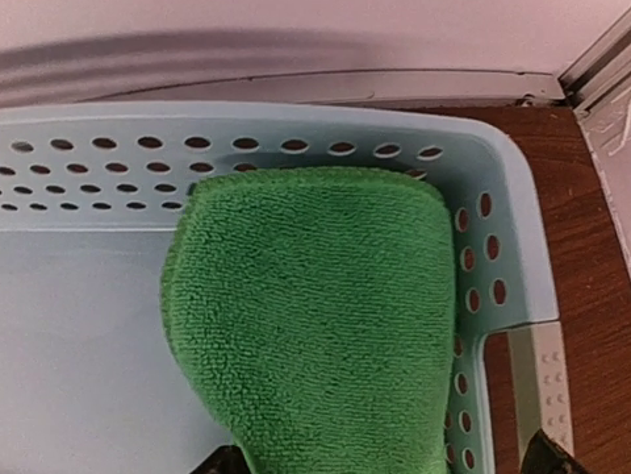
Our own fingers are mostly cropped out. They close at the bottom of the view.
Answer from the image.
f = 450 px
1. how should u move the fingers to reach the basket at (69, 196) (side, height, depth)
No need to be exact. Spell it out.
left twelve centimetres, up four centimetres, forward seven centimetres
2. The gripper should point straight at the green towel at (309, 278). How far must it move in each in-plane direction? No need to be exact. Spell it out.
left two centimetres, up three centimetres
